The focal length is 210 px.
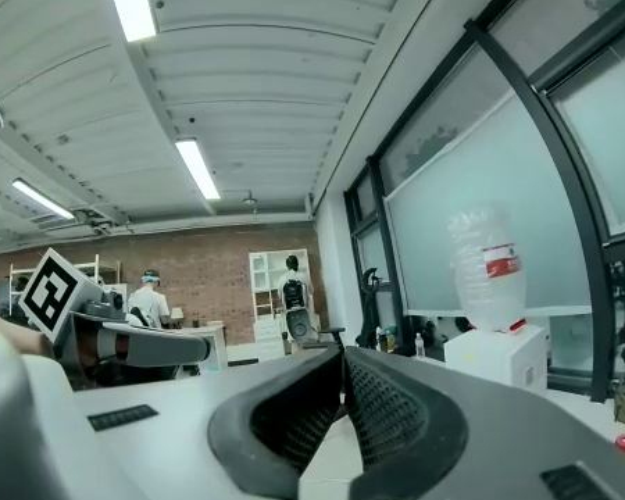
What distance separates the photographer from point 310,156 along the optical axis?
269.8cm

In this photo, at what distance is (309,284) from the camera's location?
298.5 cm

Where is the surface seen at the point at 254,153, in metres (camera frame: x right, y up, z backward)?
(-0.754, 1.215, -2.510)

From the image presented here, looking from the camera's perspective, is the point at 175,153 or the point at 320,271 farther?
the point at 320,271

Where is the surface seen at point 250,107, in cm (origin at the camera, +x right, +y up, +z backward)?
(-64.3, 138.3, -181.0)

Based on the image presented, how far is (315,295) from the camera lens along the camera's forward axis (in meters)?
3.73

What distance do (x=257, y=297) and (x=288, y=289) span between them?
936mm

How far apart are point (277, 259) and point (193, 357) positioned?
3.49 m

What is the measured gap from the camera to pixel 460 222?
61.4 centimetres

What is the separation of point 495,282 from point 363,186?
8.222ft

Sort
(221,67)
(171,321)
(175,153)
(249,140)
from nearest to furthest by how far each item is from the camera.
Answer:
(221,67)
(175,153)
(249,140)
(171,321)

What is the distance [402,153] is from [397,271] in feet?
3.97

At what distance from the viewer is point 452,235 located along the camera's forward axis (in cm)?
66.3

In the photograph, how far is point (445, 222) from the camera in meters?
1.38

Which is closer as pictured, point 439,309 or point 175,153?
point 439,309

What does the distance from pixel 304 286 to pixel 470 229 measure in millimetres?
2416

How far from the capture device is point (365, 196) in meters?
2.77

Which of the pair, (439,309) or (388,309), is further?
(388,309)

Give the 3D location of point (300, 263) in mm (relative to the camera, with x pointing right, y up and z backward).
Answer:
(-213, -237, -3752)

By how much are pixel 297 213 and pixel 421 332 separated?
288.7 centimetres

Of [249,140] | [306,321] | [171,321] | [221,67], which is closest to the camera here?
[221,67]

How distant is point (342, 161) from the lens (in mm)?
2448

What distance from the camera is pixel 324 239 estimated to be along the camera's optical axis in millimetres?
3525
